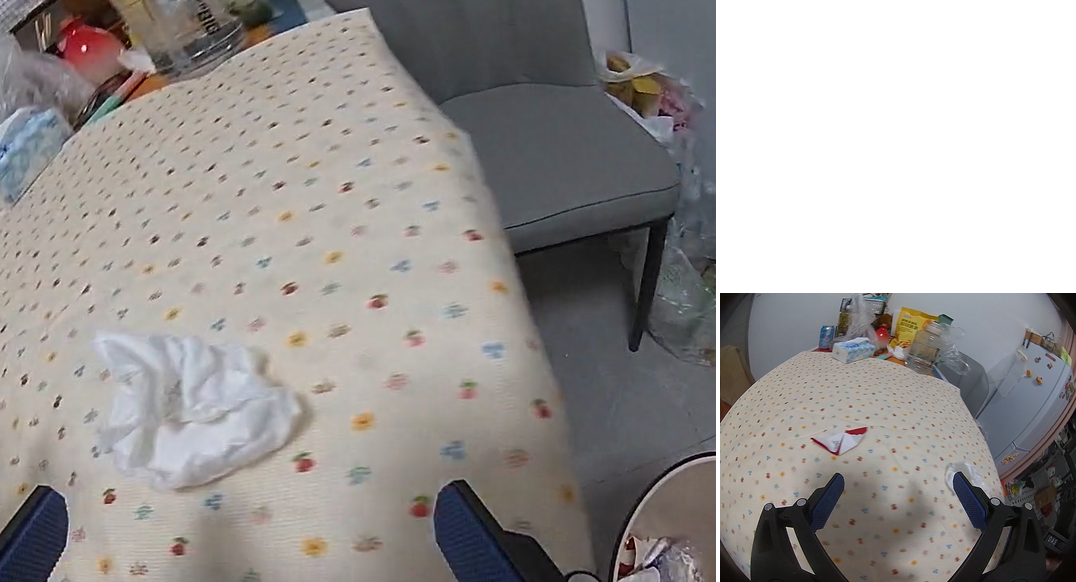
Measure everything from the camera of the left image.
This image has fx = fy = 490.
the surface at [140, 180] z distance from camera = 37.1 cm
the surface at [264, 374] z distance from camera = 19.9 cm
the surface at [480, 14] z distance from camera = 80.2 cm
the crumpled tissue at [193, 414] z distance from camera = 16.9 cm
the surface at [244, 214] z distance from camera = 28.1 cm
